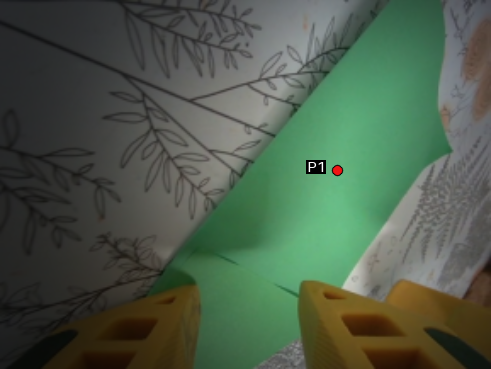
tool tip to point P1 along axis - 1.3 inches
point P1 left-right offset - right: 1.3 inches
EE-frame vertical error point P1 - up: 1.1 inches
